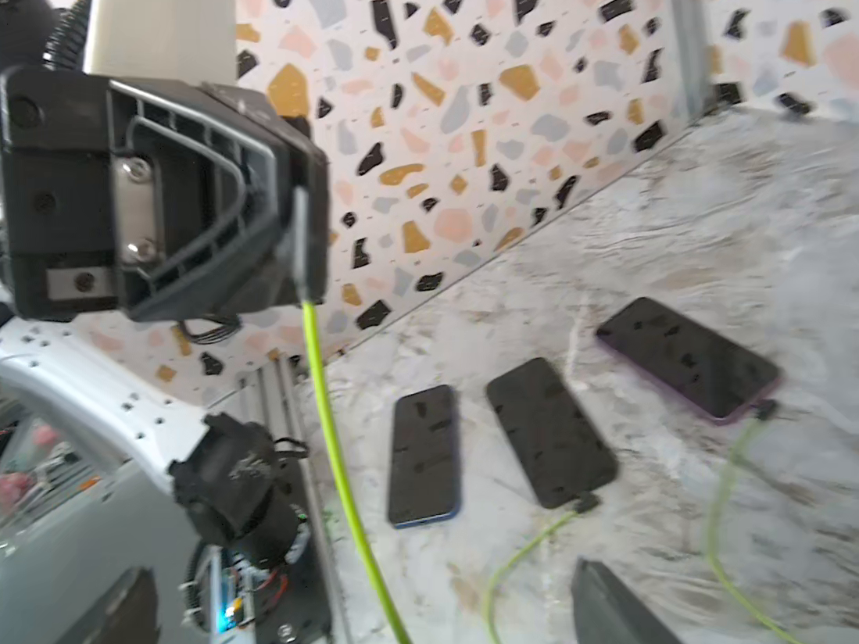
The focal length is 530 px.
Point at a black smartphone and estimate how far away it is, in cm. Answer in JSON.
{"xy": [426, 427], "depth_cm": 54.2}
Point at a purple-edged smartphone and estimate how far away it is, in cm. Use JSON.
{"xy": [686, 356], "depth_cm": 46.5}
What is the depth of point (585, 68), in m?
0.748
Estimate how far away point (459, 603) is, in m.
0.405
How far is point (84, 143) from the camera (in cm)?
14.9
